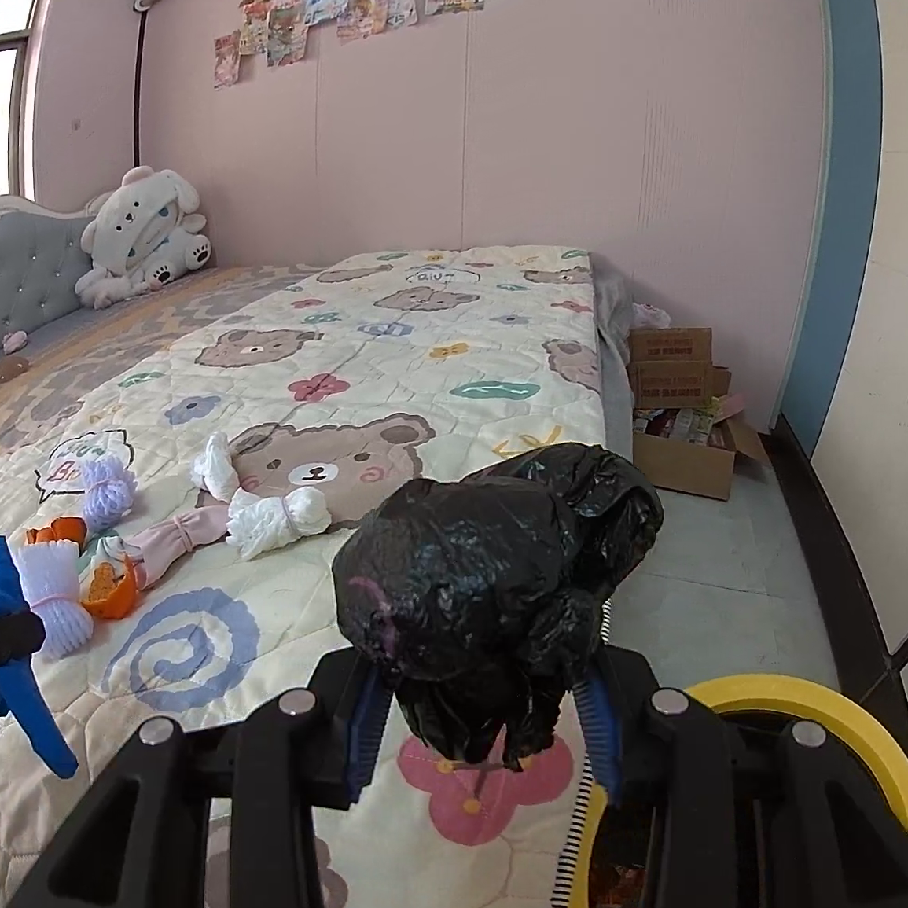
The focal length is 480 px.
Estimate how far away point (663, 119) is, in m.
1.116
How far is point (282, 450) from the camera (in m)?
0.458
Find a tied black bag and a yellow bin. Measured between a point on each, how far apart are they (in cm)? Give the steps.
Tied black bag: pixel (471, 588), depth ~ 7.9 cm
Yellow bin: pixel (767, 695), depth ~ 27.1 cm
Difference across the image ~ 23.6 cm
Depth difference = 27.1 - 7.9 = 19.2 cm
Distance = sqrt(difference across the image**2 + depth difference**2) = sqrt(23.6**2 + 19.2**2) = 30.4 cm
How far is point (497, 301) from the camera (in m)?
0.987
